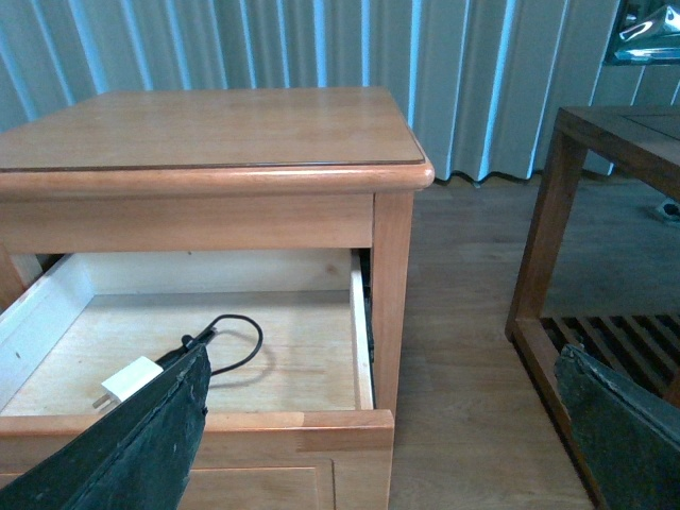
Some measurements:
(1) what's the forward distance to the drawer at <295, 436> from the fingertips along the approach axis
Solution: 95 mm
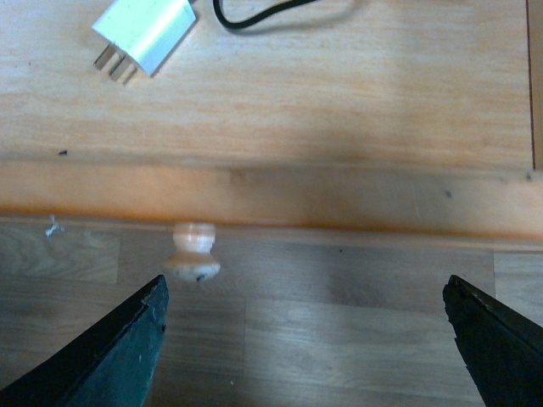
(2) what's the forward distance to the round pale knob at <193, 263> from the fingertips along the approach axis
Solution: 35 mm
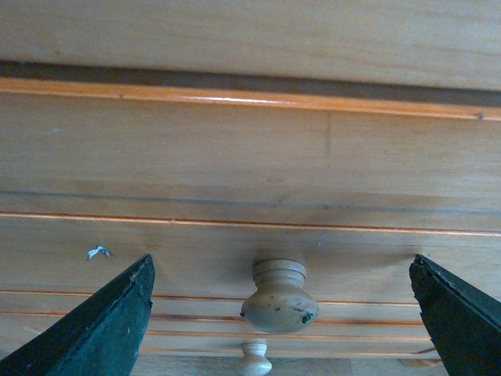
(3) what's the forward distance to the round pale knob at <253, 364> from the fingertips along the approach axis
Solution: 61 mm
